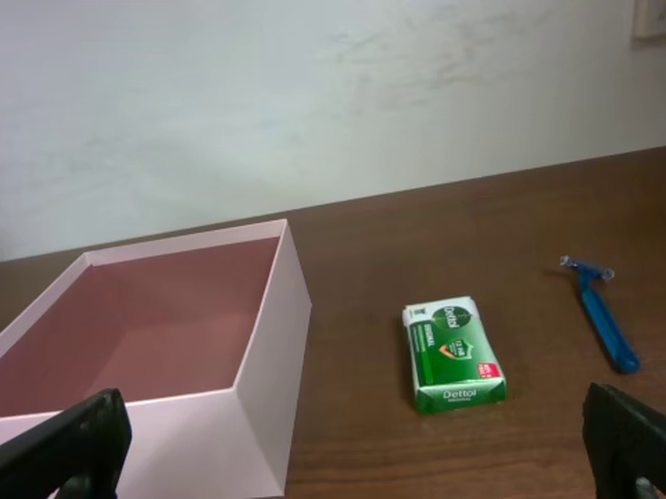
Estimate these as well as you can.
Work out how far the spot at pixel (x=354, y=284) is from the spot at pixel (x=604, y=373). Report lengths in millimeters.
about 226 mm
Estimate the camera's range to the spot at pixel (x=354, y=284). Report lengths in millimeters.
about 447 mm
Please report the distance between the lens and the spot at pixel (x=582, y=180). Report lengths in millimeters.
about 541 mm
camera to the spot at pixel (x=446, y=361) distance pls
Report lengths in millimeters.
about 295 mm
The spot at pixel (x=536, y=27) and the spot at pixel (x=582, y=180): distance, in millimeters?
about 191 mm
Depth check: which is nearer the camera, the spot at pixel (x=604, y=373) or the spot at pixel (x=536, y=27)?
the spot at pixel (x=604, y=373)
